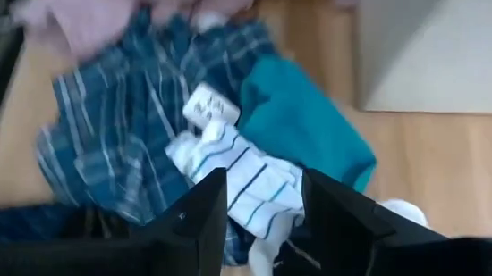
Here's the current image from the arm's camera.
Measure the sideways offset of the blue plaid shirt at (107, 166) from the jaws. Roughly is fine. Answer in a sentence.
Measured sideways from the fingers, the position of the blue plaid shirt at (107, 166) is 14 centimeters to the left.
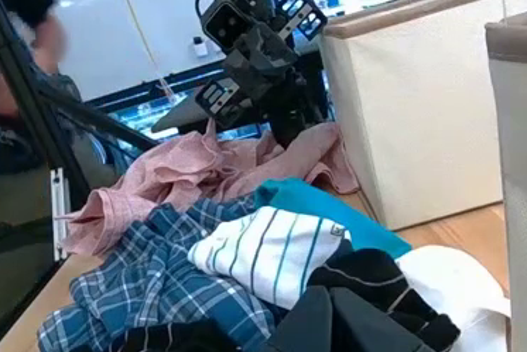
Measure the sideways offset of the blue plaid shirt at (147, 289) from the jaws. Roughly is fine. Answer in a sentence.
Measured sideways from the fingers, the position of the blue plaid shirt at (147, 289) is 13 centimeters to the left.
